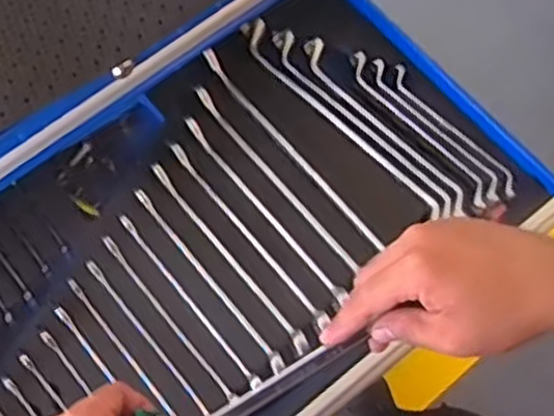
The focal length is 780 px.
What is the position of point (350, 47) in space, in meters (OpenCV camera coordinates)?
(0.078, -0.174, 0.864)

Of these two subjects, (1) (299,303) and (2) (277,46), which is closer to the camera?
(1) (299,303)

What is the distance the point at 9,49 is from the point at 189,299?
277 mm

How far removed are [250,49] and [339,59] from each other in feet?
0.318

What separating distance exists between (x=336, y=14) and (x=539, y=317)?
508 millimetres

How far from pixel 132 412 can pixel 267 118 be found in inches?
15.19

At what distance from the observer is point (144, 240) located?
2.459 feet

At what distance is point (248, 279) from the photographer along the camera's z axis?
74.6 cm

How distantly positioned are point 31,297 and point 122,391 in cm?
25.7

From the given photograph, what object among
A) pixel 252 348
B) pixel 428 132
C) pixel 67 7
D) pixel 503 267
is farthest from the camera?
pixel 428 132

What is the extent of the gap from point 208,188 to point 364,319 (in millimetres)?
334

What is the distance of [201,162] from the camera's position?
78.6cm

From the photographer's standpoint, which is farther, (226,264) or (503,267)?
(226,264)

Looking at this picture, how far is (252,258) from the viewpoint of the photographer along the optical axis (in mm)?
754

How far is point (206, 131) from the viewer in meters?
0.799

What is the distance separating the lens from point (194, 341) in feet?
2.378

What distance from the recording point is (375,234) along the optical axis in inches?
30.24

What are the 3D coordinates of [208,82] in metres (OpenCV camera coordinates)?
(-0.073, -0.130, 0.809)

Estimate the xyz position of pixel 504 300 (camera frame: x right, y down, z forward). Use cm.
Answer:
(12.6, 5.2, 44.7)

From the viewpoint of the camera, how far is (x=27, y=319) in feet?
2.348

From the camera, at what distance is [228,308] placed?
0.737 meters

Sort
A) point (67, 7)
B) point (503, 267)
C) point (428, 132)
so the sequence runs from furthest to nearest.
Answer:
point (428, 132)
point (67, 7)
point (503, 267)

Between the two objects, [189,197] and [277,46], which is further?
[277,46]
